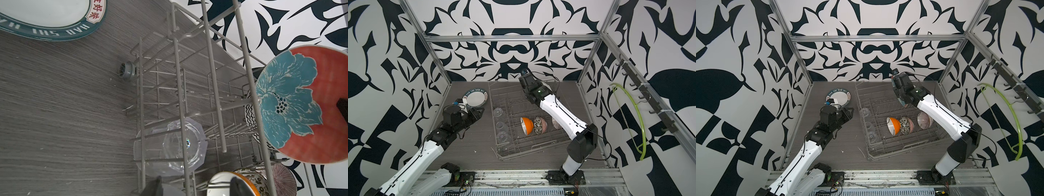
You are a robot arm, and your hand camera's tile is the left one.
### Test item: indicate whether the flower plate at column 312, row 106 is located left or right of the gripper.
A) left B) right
B)

